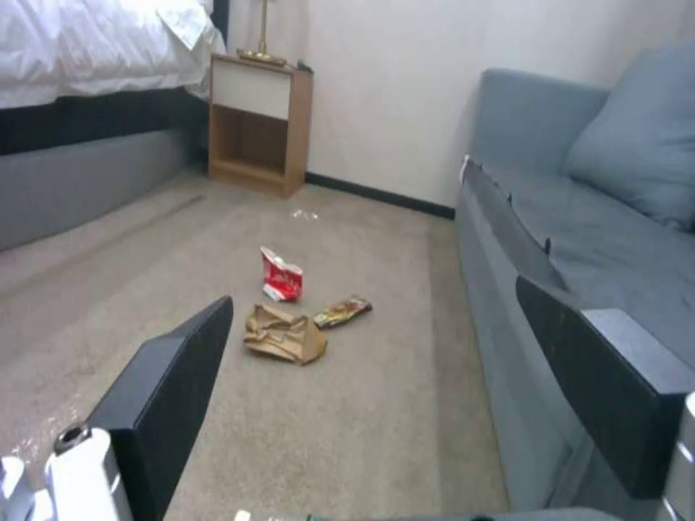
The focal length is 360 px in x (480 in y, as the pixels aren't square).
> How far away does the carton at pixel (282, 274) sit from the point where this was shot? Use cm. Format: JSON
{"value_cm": 96.5}
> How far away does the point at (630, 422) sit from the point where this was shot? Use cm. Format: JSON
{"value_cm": 7.9}
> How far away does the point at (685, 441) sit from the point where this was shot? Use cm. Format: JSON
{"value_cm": 7.0}
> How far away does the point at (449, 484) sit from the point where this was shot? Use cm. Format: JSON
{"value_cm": 58.7}
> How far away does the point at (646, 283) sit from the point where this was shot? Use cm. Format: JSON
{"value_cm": 50.2}
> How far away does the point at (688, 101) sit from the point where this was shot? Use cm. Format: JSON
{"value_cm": 99.1}
